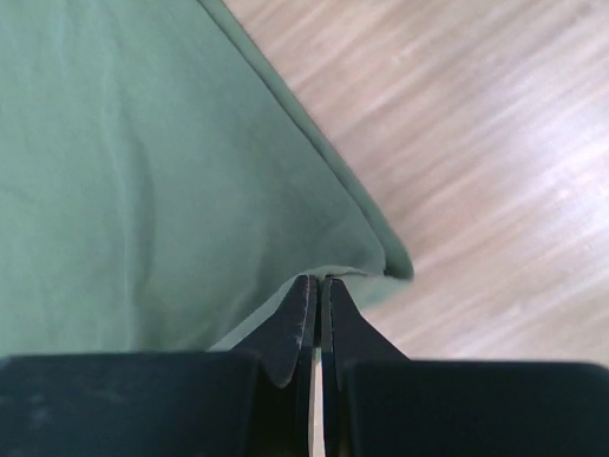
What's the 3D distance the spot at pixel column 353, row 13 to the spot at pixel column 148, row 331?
Estimated: 214 millimeters.

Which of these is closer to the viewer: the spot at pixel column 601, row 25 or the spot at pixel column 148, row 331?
The spot at pixel column 601, row 25 is the nearer one.

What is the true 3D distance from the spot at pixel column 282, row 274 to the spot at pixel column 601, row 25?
My estimate is 192 millimeters.

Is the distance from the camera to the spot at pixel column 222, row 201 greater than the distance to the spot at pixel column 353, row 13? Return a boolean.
true

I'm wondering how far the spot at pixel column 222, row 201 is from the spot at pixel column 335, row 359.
About 186 millimeters, straight-line.

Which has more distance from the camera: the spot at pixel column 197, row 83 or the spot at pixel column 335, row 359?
Looks like the spot at pixel column 197, row 83.

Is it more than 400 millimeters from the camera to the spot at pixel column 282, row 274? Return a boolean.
false

